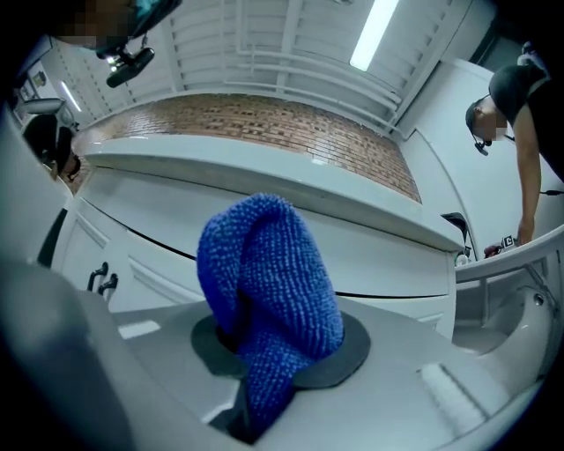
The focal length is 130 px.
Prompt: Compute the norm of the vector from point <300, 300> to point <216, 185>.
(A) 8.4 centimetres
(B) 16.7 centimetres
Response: B

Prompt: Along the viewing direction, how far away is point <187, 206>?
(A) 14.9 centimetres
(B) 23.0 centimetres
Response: A

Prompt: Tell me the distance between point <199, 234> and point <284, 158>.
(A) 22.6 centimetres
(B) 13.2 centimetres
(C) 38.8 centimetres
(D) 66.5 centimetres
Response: B

